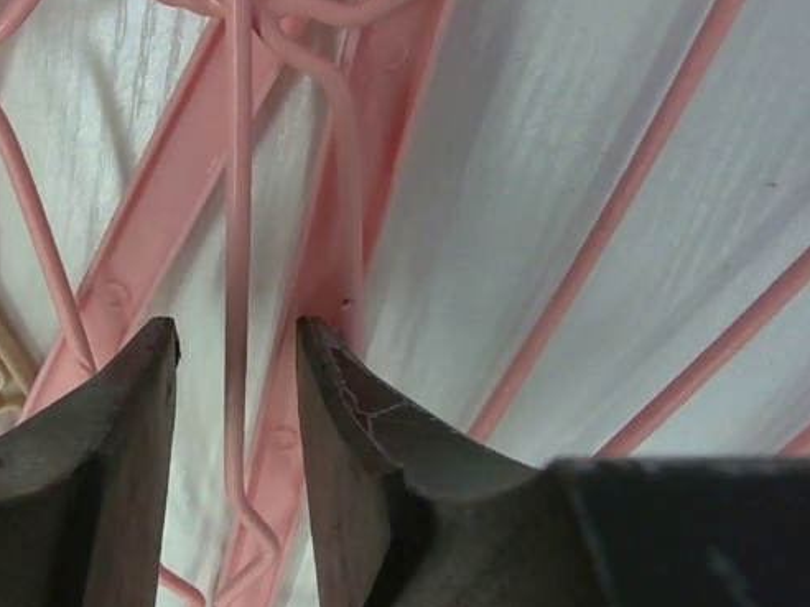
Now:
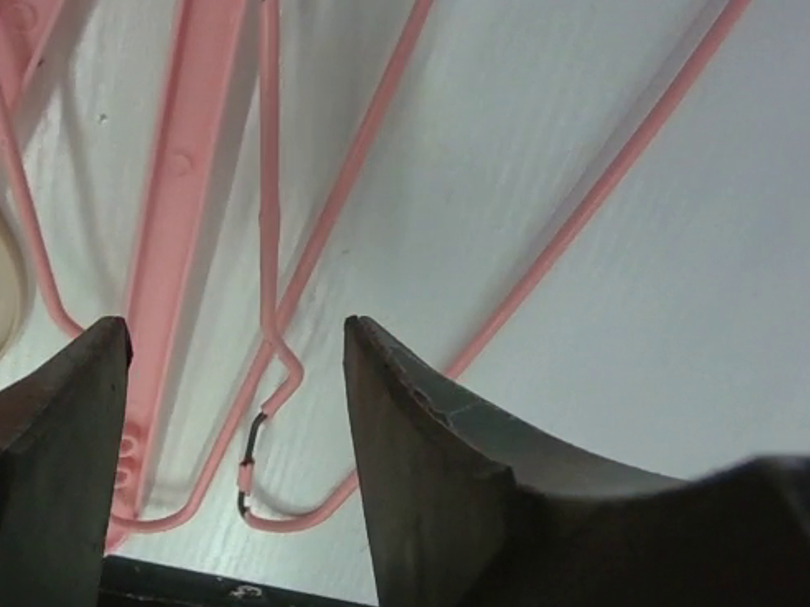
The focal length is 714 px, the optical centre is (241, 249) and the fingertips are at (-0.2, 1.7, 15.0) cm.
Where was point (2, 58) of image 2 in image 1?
[97, 329]
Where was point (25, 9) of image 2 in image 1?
[119, 287]
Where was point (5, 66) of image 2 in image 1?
[99, 336]
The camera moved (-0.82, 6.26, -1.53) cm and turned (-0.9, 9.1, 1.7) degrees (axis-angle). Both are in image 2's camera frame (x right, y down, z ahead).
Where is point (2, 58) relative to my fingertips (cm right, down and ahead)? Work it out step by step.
Match in image 1: (97, 329)
Lens distortion: small
Corrected for the turn = (97, 329) rotated by (0.9, -9.1, -1.7) degrees = (-23, 327)
Shift in y = 327 - 58 = 269 px
Pixels from centre = 327 - 249 = 78 px
Depth = (focal length * move down - pixels from centre * move ahead) / shift = (714 * 6.26 - 78 * (-1.53)) / 269 = (4469.64 - (-119.34)) / 269 = 4588.98 / 269 = 17.1 cm
Right of the camera = (x - centre x) * depth / focal length = (2 - 241) * 17.1 / 714 = -5.7 cm
Down from the camera = (y - centre y) * depth / focal length = (58 - 249) * 17.1 / 714 = -4.6 cm
Offset = (right, down, depth) - fingertips = (-5.7, -4.6, 17.1) - (-0.2, 1.7, 15.0) = (-5.5, -6.3, 2.1) cm
Would closing now pinch that exact spot? no
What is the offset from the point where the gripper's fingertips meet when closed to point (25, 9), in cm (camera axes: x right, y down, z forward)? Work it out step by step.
Match in image 1: (119, 287)
Lens distortion: small
Corrected for the turn = (119, 287) rotated by (0.9, -9.1, -1.7) degrees = (-1, 283)
Shift in y = 283 - 9 = 274 px
Pixels from centre = 283 - 249 = 34 px
Depth = (focal length * move down - pixels from centre * move ahead) / shift = (714 * 6.26 - 34 * (-1.53)) / 274 = (4469.64 - (-52.02)) / 274 = 4521.66 / 274 = 16.5 cm
Right of the camera = (x - centre x) * depth / focal length = (25 - 241) * 16.5 / 714 = -5.0 cm
Down from the camera = (y - centre y) * depth / focal length = (9 - 249) * 16.5 / 714 = -5.5 cm
Offset = (right, down, depth) - fingertips = (-5.0, -5.5, 16.5) - (-0.2, 1.7, 15.0) = (-4.8, -7.2, 1.5) cm
Would closing now pinch that exact spot? no
